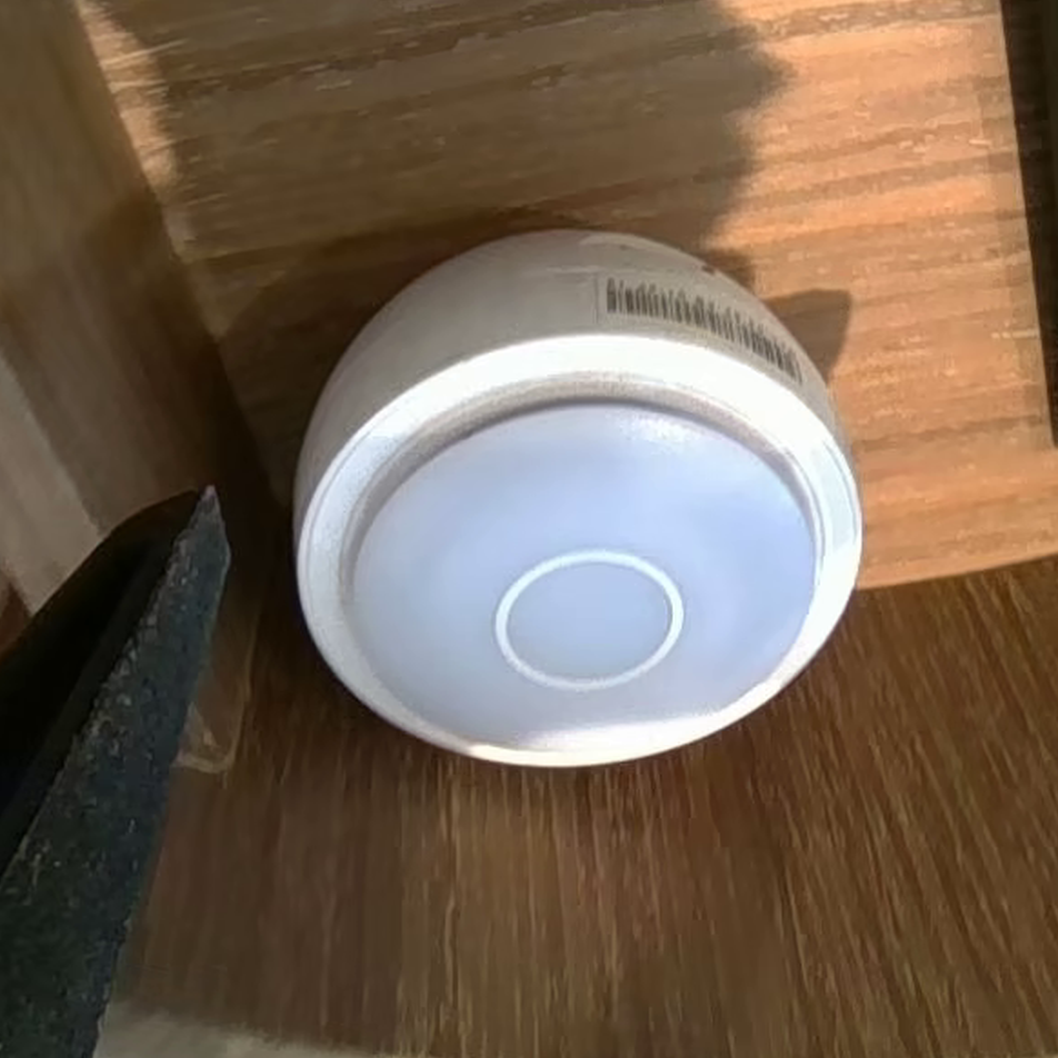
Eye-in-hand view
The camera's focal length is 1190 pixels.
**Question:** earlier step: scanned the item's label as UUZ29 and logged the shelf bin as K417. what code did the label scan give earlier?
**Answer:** it was UUZ29

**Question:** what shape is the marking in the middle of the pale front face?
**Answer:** it's a ring, like a thin circle outline.

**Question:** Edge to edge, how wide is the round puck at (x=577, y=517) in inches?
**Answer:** 3 inches

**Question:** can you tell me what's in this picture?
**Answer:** a white rounded device with a pale, slightly bluish face sits on brown wood-grain surfaces in patchy sunlight, with a dark pointed gripper finger at the left.

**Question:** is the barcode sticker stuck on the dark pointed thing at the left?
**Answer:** no, the barcode is on the side of the white rounded object.

